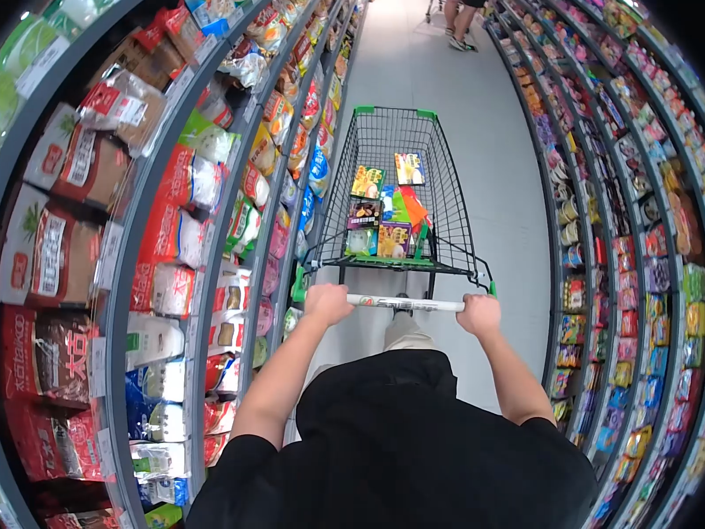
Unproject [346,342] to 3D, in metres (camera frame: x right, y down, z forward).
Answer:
(-0.033, 0.461, 1.547)

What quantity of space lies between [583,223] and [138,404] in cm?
220.8

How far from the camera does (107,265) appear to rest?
0.282 m

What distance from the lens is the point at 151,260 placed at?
43.6 centimetres

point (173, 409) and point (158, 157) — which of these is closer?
point (158, 157)

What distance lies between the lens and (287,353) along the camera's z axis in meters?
0.485

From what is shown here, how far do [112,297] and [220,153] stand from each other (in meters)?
0.487

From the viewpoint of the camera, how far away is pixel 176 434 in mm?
444

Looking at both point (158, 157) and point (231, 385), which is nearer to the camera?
point (158, 157)

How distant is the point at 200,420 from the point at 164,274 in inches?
15.07

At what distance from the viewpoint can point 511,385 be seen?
0.414 m

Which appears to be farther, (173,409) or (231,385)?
(231,385)

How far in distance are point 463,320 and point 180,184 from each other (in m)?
0.735

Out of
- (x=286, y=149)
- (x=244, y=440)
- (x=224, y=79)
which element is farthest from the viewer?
(x=286, y=149)

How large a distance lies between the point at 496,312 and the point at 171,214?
76.4 centimetres

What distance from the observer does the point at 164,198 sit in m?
0.458

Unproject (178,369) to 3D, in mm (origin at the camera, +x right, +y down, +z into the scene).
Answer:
(-413, 246, 508)

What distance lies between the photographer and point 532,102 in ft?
5.554

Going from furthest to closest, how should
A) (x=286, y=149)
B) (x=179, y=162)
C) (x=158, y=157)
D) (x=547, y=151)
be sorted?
(x=547, y=151) > (x=286, y=149) > (x=179, y=162) > (x=158, y=157)

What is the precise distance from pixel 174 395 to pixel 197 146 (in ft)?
2.054

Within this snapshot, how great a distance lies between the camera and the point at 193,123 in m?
0.557

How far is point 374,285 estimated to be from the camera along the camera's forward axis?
5.100 feet

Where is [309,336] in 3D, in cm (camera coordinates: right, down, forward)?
(-8.6, 14.5, 52.8)
